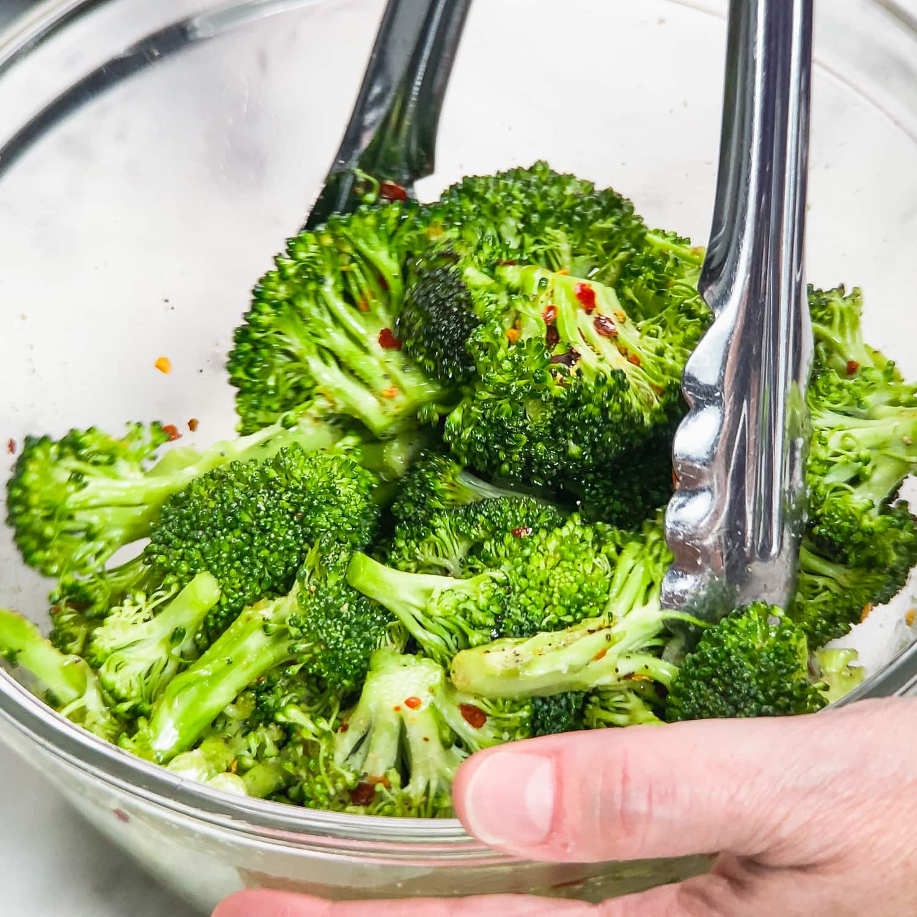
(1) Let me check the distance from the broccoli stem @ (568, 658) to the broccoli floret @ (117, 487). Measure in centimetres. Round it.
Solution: About 11 centimetres, straight-line.
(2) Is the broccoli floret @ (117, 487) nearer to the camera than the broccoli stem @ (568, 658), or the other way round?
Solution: Looks like the broccoli stem.
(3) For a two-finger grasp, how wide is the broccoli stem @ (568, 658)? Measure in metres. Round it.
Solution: I'd put it at 0.01 metres.
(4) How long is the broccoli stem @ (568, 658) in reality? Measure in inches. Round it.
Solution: Roughly 2 inches.
